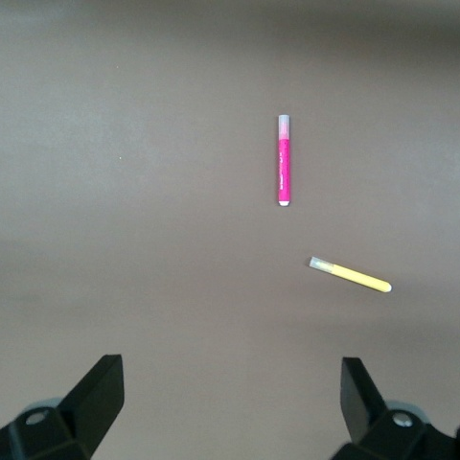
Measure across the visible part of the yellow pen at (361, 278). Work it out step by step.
Actual span: about 13.5 cm
Endpoints: (309, 261), (391, 289)
Span in the image = sqrt((391 - 309)^2 + (289 - 261)^2) = 87 px
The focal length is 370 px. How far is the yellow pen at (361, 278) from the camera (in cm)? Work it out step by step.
Depth = focal length * actual span / span in the image = 370 * 13.5 / 87 = 57.4 cm
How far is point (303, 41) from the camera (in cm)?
54.2
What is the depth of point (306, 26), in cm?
54.0
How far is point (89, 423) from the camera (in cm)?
12.0
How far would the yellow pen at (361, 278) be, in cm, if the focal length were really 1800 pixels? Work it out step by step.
Depth = focal length * actual span / span in the image = 1800 * 13.5 / 87 = 279.3 cm
